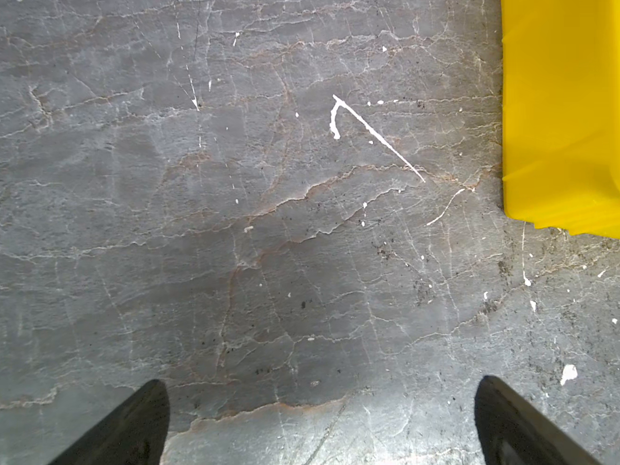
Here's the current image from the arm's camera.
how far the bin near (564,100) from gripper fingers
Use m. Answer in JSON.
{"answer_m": 0.169}
